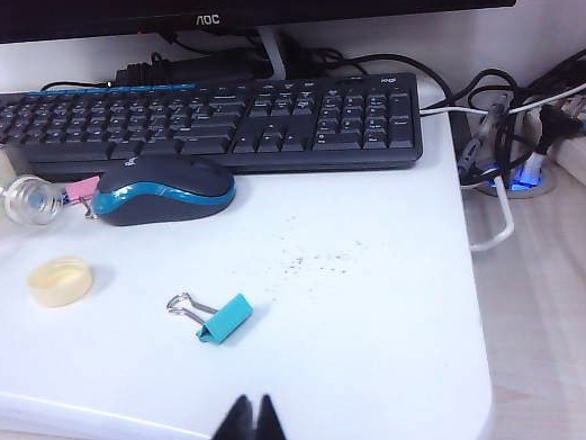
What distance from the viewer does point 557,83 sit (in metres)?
0.515

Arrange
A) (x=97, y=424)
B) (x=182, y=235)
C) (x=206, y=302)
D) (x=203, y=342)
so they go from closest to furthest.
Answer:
(x=97, y=424) → (x=203, y=342) → (x=206, y=302) → (x=182, y=235)

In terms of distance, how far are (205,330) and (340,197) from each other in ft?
0.481

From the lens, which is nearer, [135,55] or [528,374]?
[528,374]

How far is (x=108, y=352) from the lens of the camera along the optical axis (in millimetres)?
256

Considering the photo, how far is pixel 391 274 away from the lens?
281 millimetres

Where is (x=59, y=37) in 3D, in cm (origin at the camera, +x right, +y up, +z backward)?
(-23.8, 18.6, -52.4)

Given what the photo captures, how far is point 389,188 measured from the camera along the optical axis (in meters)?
0.359

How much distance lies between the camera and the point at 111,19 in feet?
1.639

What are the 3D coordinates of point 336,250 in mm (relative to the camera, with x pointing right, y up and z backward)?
(26, -18, -304)

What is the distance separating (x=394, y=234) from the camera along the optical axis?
31.1 cm

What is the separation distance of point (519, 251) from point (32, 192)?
13.31 inches

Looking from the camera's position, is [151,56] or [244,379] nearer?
[244,379]

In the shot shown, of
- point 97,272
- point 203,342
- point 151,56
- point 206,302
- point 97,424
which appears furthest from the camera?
point 151,56

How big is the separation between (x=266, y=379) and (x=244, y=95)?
30.3 centimetres

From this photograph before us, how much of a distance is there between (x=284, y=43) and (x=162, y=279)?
0.349m

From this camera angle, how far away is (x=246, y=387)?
0.749ft

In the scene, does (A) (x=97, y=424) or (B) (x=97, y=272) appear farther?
(B) (x=97, y=272)

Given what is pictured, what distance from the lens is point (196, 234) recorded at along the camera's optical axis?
0.336 metres

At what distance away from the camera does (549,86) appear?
0.515 metres

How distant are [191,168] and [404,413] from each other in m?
0.220

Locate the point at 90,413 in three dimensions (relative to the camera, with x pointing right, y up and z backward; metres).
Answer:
(-0.088, -0.084, -0.229)

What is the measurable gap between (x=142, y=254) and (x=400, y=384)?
0.182 metres
